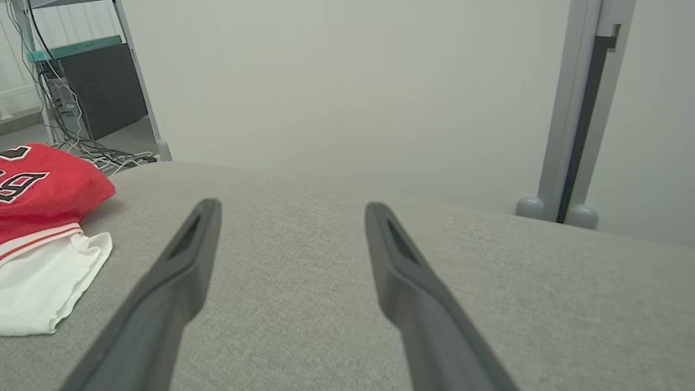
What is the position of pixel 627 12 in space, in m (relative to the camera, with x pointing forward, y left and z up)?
(0.476, -0.339, 0.223)

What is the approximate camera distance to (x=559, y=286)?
276 mm

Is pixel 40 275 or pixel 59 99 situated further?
pixel 59 99

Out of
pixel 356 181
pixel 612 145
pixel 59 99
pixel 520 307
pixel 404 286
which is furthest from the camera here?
pixel 59 99

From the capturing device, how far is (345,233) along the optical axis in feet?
1.128

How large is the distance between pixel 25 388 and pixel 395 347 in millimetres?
240

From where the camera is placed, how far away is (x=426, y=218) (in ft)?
1.227

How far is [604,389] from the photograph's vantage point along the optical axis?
203 mm

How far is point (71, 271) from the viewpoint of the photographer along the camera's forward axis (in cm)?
29.9

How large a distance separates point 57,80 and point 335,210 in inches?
80.24

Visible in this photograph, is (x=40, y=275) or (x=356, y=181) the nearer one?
(x=40, y=275)

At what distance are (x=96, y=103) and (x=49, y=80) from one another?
9.64 inches

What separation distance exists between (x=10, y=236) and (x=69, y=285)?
0.285ft

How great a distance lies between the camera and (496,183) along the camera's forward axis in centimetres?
64.6

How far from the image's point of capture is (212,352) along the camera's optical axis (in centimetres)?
22.5

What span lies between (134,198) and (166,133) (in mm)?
670

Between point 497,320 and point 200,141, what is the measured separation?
0.906m

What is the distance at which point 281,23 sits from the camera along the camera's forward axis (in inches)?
27.13

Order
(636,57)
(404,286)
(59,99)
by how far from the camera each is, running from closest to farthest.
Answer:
(404,286), (636,57), (59,99)

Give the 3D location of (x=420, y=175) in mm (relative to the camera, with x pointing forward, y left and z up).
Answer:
(704, -132, 38)

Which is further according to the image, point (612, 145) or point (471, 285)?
point (612, 145)

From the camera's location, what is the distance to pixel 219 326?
244 millimetres

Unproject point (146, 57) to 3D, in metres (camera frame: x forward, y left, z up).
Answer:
(0.913, 0.539, 0.374)
